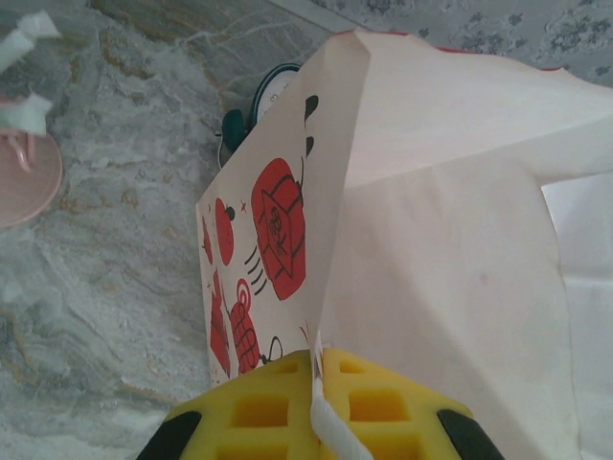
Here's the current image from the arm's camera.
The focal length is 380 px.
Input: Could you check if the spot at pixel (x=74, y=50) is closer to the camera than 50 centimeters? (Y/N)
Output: Y
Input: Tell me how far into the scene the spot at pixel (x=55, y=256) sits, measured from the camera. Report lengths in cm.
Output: ~29.1 centimeters
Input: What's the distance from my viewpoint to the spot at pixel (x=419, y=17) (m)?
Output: ~0.380 meters
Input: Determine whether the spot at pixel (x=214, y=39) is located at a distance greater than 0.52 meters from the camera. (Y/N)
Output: N
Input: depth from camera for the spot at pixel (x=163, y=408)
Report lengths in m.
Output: ~0.304 meters
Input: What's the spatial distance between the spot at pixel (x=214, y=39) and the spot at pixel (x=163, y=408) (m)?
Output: ~0.325 meters
